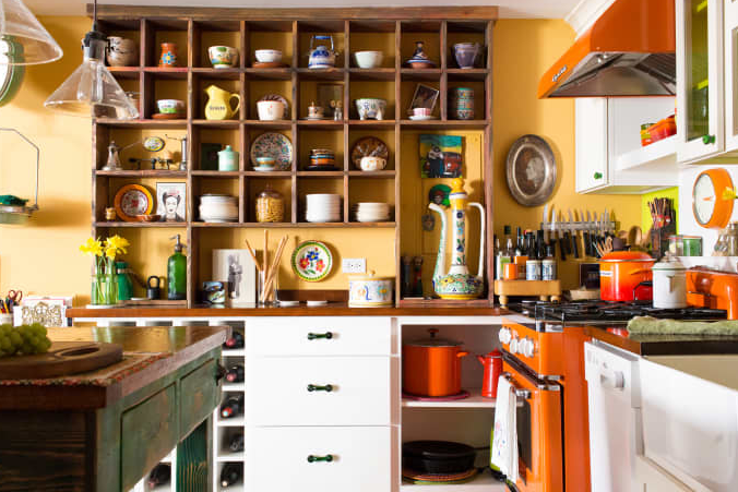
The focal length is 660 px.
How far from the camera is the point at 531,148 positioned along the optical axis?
3.67 metres

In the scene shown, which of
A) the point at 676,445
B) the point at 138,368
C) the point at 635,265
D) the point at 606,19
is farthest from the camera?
the point at 635,265

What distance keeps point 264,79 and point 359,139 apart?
0.63 meters

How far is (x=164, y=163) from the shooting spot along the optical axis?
143 inches

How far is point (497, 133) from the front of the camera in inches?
145

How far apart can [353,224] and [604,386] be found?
172cm

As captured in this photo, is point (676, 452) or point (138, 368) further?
point (676, 452)

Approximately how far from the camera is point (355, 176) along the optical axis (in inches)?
140

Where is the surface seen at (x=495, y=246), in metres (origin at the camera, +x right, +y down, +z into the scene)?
(0.69, 0.00, 3.58)

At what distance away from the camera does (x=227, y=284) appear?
3605mm

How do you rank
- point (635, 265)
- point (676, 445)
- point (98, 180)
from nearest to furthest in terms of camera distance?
point (676, 445) < point (635, 265) < point (98, 180)

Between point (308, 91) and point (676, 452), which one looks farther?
point (308, 91)

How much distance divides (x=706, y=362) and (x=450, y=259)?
1.91 m

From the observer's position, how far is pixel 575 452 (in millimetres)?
2345

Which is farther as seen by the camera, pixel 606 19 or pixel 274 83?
pixel 274 83

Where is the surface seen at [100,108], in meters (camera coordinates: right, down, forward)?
(-0.85, -0.44, 2.08)

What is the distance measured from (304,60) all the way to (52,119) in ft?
4.75

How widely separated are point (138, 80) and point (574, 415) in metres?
2.90

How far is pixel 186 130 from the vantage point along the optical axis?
3.69m

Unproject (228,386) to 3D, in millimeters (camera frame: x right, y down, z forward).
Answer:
(-677, 679, 3168)

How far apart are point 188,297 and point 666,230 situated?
245 centimetres

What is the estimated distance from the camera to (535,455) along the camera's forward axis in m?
2.42

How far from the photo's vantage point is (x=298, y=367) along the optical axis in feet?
10.3
